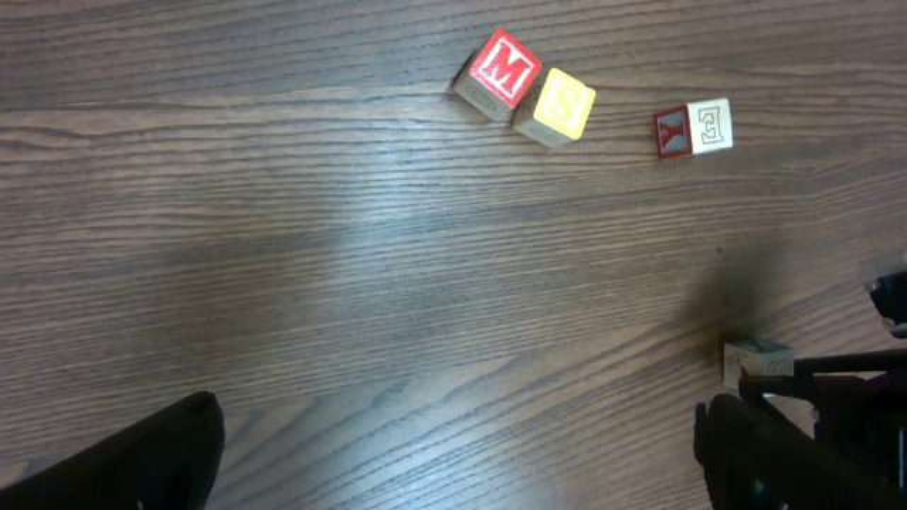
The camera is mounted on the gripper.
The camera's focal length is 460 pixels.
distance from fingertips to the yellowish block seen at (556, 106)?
roughly 194 millimetres
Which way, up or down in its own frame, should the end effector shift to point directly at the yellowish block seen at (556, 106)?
up
